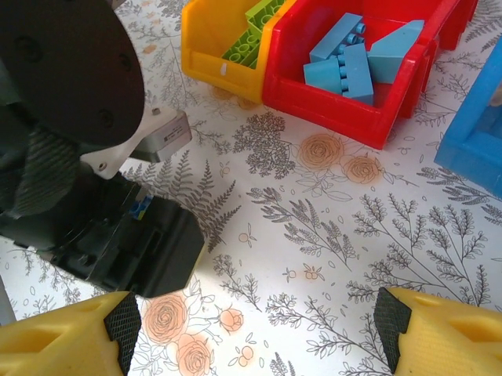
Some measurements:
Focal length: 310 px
Which side of centre would the blue lego at (x=342, y=34) appear on in a copy of this photo wrongly mirrored left-to-right once, left or right? Left.
Which direction, right or left, do you sweep the blue lego at (x=342, y=34) to get it farther from the gripper, as the camera sees it? Right.
